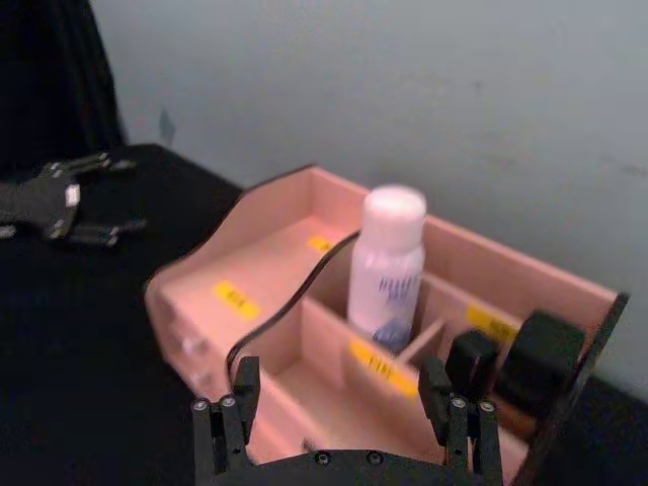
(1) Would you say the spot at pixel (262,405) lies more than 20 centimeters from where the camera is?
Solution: Yes
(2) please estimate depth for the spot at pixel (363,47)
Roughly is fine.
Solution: 40 centimeters
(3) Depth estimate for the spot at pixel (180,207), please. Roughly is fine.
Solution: 61 centimeters
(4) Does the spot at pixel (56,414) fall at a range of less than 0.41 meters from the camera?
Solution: Yes
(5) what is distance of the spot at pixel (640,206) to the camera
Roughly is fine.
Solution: 29 centimeters
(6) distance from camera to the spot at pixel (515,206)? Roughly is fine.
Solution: 36 centimeters
